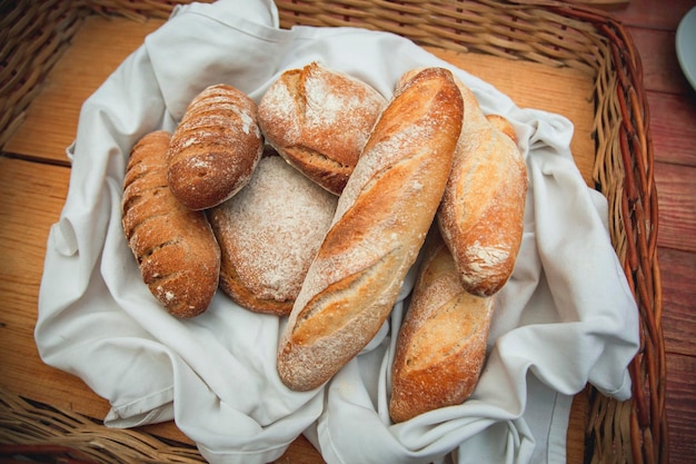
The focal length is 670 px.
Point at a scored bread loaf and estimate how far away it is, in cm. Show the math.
Position in the image: (373, 230)
Opposite edges: (299, 388), (448, 72)
Size in the image = sqrt((448 - 299)^2 + (388 - 72)^2) = 349 px
True size ≈ 28.0 cm
Depth = focal length * true size / size in the image = 670 * 28.0 / 349 = 53.8 cm
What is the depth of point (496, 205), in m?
0.533
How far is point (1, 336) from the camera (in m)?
0.624
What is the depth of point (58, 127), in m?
0.739
